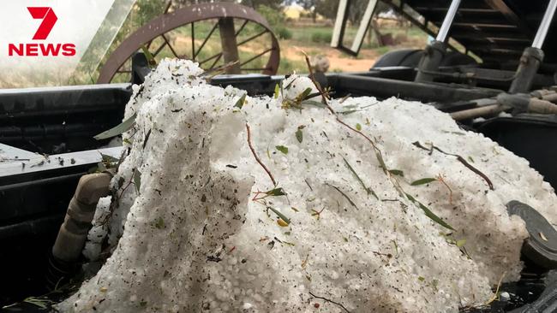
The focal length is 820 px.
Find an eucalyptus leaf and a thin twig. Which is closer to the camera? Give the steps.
Eucalyptus leaf: at (429, 213), depth ≈ 121.0 cm
Thin twig: at (459, 160), depth ≈ 134.8 cm
Depths: 121.0 < 134.8
Closer to the camera: eucalyptus leaf
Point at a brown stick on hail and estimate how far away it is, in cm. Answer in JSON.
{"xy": [257, 157], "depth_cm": 108.9}
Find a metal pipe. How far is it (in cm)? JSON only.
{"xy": [80, 215], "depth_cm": 108.1}
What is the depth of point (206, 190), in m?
0.999
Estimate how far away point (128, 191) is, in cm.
110.3
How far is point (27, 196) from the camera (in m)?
1.089
